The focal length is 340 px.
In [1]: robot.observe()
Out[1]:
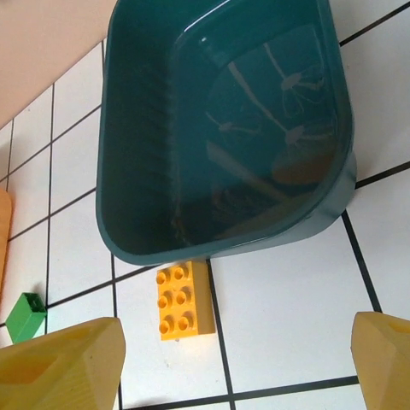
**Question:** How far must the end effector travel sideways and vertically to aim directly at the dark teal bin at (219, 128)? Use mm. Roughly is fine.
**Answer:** left 10 millimeters, up 11 millimeters

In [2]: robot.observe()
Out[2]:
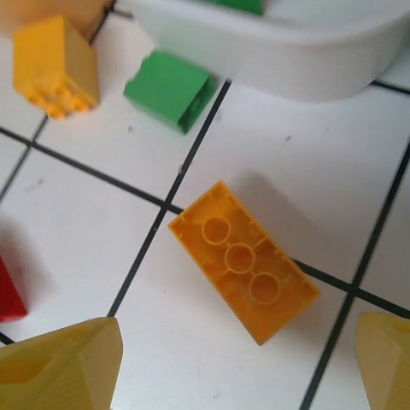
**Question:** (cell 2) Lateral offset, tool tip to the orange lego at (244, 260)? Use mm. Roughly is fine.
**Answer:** right 4 millimeters

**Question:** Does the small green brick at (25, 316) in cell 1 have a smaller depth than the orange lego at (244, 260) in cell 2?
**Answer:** no

